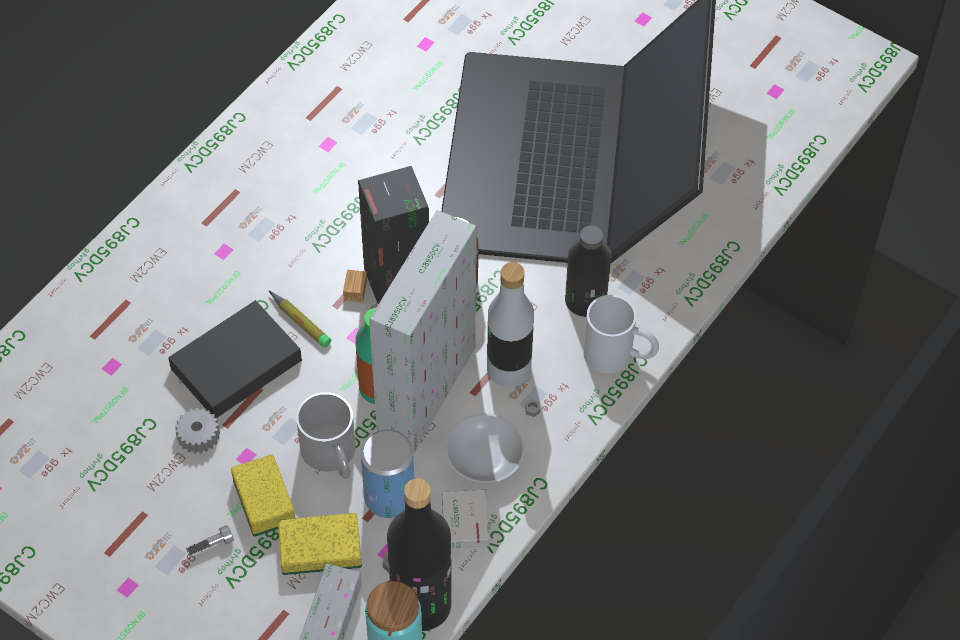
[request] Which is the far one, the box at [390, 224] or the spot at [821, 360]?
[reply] the spot at [821, 360]
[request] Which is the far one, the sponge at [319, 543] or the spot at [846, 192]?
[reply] the spot at [846, 192]
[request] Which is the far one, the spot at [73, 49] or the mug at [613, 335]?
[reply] the spot at [73, 49]
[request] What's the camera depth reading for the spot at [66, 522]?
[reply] 2.73m
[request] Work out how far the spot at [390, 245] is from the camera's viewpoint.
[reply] 2.79m
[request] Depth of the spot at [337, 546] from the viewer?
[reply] 2.68m
